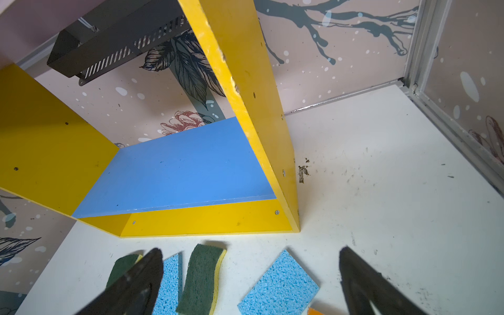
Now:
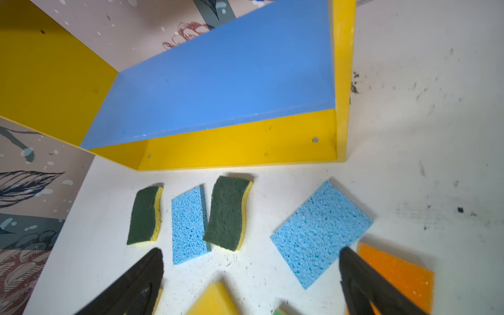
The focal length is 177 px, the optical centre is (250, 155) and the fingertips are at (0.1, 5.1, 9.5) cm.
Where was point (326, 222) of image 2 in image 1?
[283, 289]
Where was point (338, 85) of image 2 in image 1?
[273, 188]
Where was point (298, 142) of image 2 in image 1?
[264, 214]
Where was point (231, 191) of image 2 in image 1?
[206, 259]
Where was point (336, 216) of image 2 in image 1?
[291, 283]
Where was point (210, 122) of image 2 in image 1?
[191, 204]
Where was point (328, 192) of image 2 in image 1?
[285, 260]
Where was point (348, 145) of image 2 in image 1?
[301, 218]
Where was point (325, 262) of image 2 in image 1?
out of view
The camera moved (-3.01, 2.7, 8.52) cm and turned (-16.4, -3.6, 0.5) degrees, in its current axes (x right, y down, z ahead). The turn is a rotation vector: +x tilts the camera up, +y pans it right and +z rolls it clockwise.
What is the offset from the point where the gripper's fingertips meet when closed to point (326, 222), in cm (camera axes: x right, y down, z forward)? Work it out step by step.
Same point in image 1: (283, 289)
Lens distortion: small
Without the rotation = (283, 289) rotated by (16.4, 3.6, -0.5) degrees = (290, 223)
Disparity in x = 290 - 326 = -36 px
Pixels from centre = 290 - 250 = 40 px
Depth = (focal length * move right - pixels from centre * move ahead) / disparity = (177 * (-3.01) - 40 * 8.52) / (-36) = (-532.77 - 340.8) / (-36) = -873.57 / (-36) = 24.3 cm
Right of the camera ~ 10.3 cm
Down from the camera ~ 8.6 cm
From the fingertips = (right, down, depth) - fingertips = (10.3, 8.6, 24.3) - (0.1, 5.1, 9.5) = (10.2, 3.5, 14.8) cm
Between the fingers? no
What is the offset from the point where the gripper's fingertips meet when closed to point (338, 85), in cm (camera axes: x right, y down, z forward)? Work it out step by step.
Same point in image 1: (273, 188)
Lens distortion: small
Without the rotation = (273, 188) rotated by (16.4, 3.6, -0.5) degrees = (284, 137)
Disparity in x = 284 - 338 = -54 px
Pixels from centre = 284 - 250 = 34 px
Depth = (focal length * move right - pixels from centre * move ahead) / disparity = (177 * (-3.01) - 34 * 8.52) / (-54) = (-532.77 - 289.68) / (-54) = -822.45 / (-54) = 15.2 cm
Right of the camera ~ 7.6 cm
Down from the camera ~ -5.7 cm
From the fingertips = (right, down, depth) - fingertips = (7.6, -5.7, 15.2) - (0.1, 5.1, 9.5) = (7.5, -10.8, 5.7) cm
Between the fingers? no
